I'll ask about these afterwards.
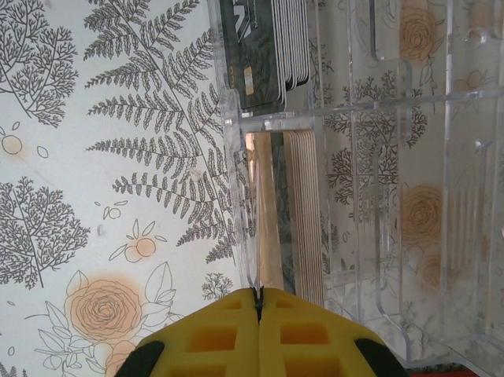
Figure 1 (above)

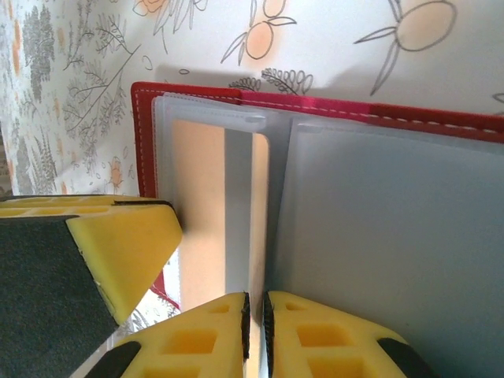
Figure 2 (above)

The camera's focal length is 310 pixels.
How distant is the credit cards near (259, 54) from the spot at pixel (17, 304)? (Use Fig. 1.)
17.6 centimeters
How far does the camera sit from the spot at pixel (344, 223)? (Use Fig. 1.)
18.2 centimeters
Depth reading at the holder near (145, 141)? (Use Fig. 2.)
13.6 centimeters
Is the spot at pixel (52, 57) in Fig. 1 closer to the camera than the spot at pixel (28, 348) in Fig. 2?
no
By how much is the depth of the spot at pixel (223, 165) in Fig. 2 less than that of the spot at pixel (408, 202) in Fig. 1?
8.9 centimeters
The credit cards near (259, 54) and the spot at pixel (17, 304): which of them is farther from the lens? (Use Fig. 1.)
the spot at pixel (17, 304)
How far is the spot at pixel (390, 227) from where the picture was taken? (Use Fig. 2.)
6.4 centimeters
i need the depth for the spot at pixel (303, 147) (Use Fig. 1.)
11.3 centimeters
